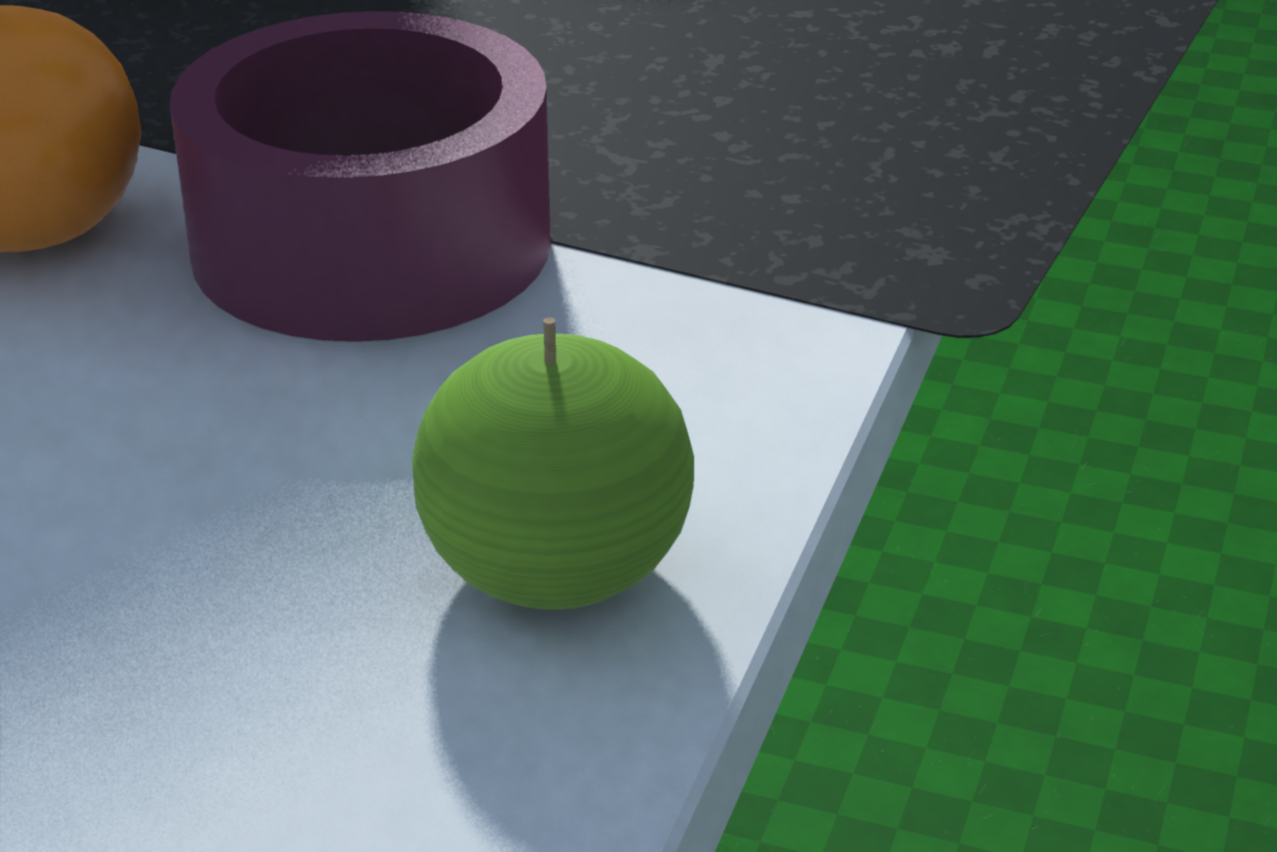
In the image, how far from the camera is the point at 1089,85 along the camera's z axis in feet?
2.314

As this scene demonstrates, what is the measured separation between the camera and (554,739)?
45.8 centimetres

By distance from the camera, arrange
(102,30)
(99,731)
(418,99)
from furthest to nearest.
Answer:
(102,30)
(418,99)
(99,731)

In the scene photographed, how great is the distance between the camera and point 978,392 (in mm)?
2039

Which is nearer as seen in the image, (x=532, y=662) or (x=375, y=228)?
(x=532, y=662)

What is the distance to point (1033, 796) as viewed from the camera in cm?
160.9

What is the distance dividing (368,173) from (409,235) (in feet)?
0.067

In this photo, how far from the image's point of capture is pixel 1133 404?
2.023 metres

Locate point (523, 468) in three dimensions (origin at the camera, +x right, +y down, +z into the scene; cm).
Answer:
(-2.3, 0.9, 45.7)

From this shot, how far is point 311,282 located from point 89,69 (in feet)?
0.289

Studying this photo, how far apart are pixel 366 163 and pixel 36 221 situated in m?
0.099

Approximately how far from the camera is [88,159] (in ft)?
1.947

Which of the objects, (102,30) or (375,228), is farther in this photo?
(102,30)

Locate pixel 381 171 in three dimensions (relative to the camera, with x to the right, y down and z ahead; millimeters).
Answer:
(-64, -63, 557)

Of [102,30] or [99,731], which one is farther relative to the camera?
[102,30]

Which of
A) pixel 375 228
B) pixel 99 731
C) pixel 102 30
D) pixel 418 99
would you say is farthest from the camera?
pixel 102 30

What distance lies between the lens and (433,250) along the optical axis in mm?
572

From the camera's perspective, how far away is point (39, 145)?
0.584 m

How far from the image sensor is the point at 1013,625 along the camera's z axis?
1.767 metres

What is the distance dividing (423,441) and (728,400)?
110 mm

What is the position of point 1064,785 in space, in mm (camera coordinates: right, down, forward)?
(307, 259, 1618)

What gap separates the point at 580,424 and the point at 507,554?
3.1 cm

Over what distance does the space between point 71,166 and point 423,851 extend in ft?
0.797
